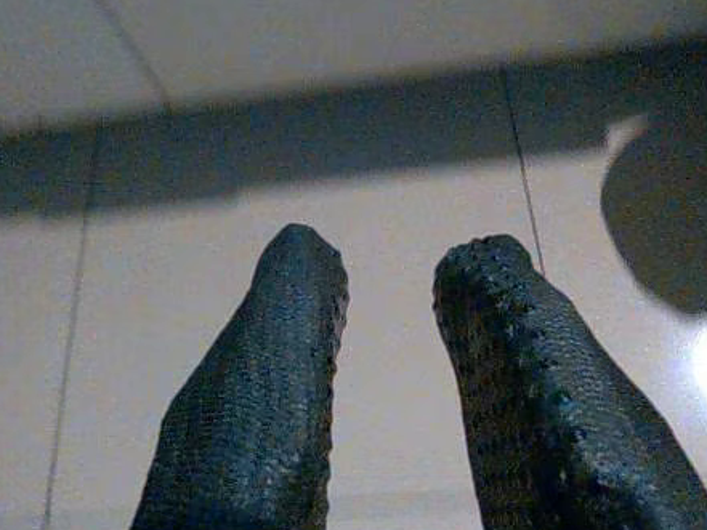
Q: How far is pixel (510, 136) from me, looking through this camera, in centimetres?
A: about 76.0 cm
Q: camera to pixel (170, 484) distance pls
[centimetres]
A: about 6.0 cm
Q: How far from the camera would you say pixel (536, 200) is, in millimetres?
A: about 727 mm
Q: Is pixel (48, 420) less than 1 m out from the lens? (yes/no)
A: yes
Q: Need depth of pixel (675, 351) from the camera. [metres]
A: about 0.647 m
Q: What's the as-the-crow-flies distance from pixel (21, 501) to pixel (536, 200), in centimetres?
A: about 63.9 cm
